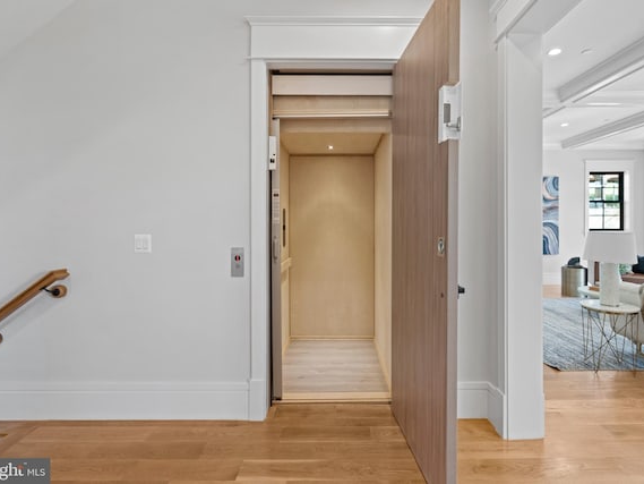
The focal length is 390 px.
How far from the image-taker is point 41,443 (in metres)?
2.08

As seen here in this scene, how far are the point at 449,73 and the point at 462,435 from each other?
6.02 feet

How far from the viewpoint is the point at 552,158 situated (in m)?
7.20

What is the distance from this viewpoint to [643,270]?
5.95m

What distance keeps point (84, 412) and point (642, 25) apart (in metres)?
4.59

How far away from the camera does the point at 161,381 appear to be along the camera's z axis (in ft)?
7.64

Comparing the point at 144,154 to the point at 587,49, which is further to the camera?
the point at 587,49

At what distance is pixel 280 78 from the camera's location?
2.47 m

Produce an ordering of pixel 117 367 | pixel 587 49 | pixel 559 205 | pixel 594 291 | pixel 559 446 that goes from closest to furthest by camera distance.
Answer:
pixel 559 446
pixel 117 367
pixel 587 49
pixel 594 291
pixel 559 205

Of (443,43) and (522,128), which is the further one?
(522,128)

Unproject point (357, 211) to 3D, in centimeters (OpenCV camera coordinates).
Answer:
(40, -34, 434)

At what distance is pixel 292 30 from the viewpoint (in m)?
2.26

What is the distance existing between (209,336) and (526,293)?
1823 millimetres

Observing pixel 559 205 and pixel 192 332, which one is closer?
pixel 192 332

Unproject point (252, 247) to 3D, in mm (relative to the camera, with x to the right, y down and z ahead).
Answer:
(-405, 33, 2295)

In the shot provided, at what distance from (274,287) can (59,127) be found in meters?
1.57

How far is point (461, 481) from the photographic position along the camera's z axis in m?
1.73

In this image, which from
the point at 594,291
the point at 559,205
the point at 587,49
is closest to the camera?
the point at 587,49

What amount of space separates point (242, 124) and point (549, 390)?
2752 millimetres

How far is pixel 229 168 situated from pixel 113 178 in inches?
26.9

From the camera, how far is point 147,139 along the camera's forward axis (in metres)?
2.31

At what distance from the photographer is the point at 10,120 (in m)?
2.32

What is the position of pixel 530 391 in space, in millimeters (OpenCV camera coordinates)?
(1127, 808, 2055)
